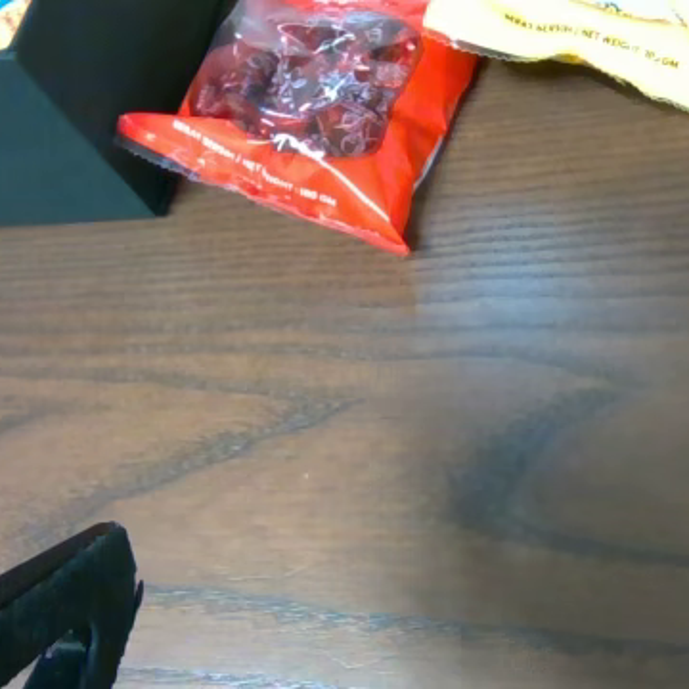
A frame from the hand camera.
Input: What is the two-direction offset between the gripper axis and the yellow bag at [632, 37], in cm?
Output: Right by 6.9 cm, then up by 7.8 cm.
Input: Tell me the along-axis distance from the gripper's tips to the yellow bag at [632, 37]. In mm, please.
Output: About 162 mm.
